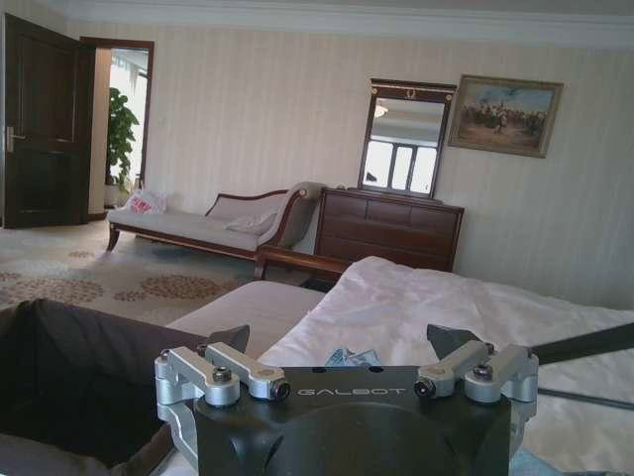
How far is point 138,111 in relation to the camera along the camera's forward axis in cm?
493.4

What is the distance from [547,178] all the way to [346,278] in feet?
8.753

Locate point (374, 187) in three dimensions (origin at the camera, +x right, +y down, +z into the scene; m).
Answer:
(0.510, -0.500, 3.545)

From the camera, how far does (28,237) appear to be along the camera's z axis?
348.7 cm

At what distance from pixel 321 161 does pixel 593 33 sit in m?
2.381

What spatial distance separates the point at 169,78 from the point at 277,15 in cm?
125.1

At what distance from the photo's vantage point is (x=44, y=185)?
3.961m

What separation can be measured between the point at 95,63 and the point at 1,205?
1759 mm

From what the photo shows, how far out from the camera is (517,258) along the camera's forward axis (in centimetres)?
335.6

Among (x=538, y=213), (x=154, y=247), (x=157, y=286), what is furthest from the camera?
(x=154, y=247)

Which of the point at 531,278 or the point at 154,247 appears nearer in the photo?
the point at 531,278

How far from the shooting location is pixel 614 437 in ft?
2.053

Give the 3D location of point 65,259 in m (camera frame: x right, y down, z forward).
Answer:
(-2.000, 0.129, 3.062)

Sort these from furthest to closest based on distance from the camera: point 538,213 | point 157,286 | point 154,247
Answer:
point 154,247, point 538,213, point 157,286

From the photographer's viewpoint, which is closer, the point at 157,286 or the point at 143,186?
the point at 157,286

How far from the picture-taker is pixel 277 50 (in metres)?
3.626

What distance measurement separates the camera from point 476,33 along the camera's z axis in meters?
3.219

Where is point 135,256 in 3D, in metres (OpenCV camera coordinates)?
(-1.634, 0.118, 3.461)

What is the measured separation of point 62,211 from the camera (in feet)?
13.760

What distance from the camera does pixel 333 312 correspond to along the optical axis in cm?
99.1

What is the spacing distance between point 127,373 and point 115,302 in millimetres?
1940

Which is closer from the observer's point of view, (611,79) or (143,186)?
(611,79)

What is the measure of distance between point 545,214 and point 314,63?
2.418m
